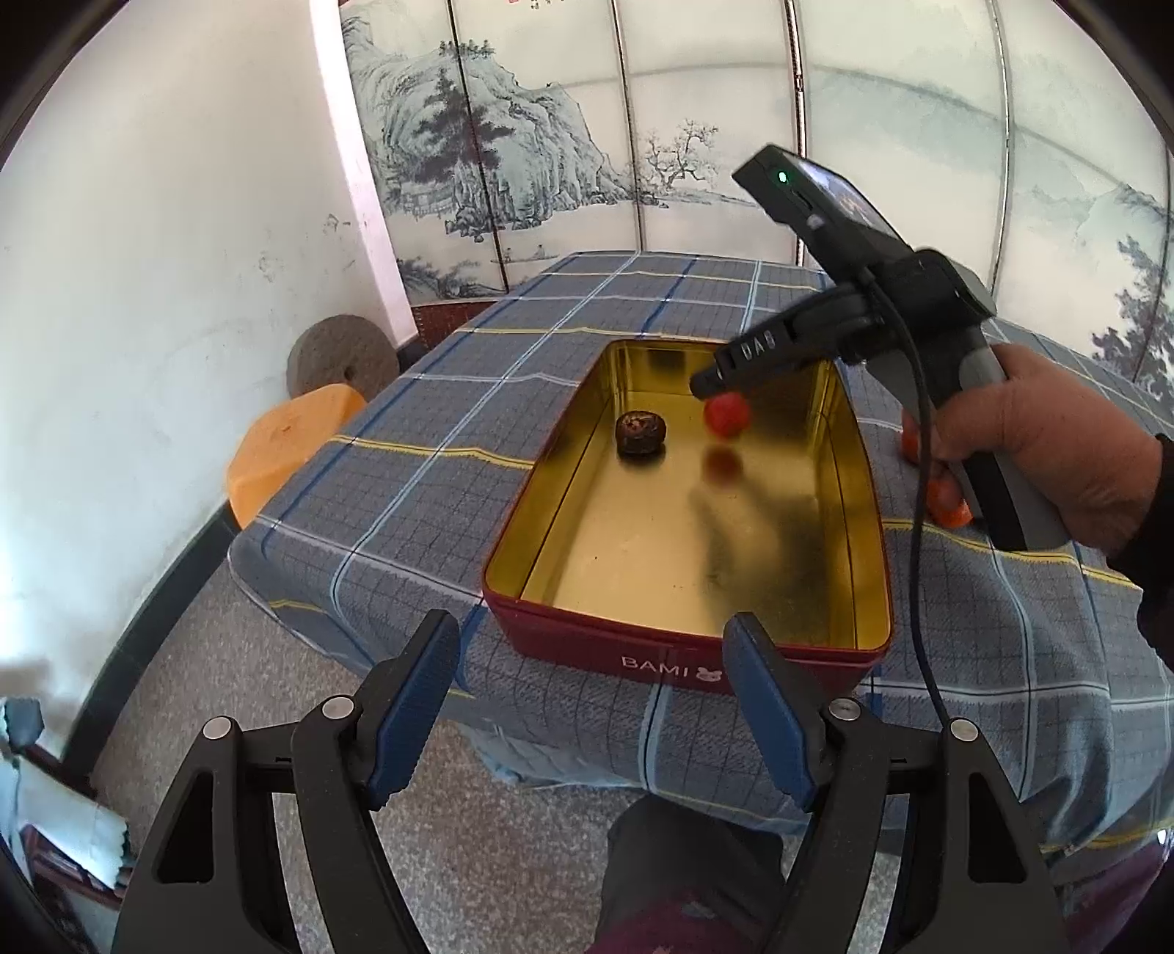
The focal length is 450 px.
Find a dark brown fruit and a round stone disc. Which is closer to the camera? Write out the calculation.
Dark brown fruit: pixel (640, 435), depth ≈ 29.9 cm
Round stone disc: pixel (342, 357), depth ≈ 139.0 cm
Comparison: 29.9 < 139.0
Closer: dark brown fruit
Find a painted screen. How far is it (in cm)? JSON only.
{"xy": [661, 111], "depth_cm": 82.2}
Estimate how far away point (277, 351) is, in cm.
122.8
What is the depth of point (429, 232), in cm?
135.5
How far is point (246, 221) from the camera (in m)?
0.934
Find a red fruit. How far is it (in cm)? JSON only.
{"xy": [727, 413], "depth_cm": 28.5}
